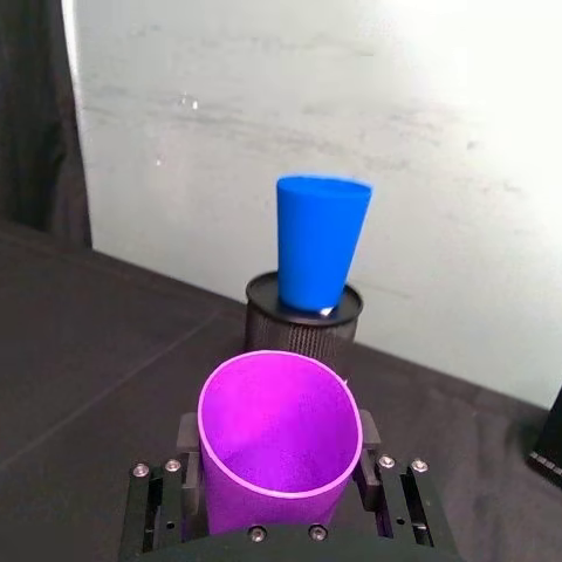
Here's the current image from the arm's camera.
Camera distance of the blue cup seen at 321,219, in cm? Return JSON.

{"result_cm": 28.2}

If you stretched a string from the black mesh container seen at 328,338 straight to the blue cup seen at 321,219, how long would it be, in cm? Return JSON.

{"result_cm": 7.9}

